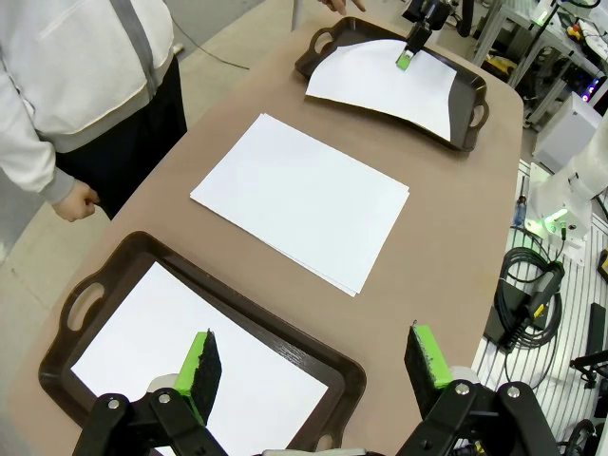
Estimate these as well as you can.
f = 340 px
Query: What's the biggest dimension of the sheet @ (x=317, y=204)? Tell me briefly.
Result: Looks like 11.5 inches.
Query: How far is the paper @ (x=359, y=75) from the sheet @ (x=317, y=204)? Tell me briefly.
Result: Somewhere around 12.0 inches.
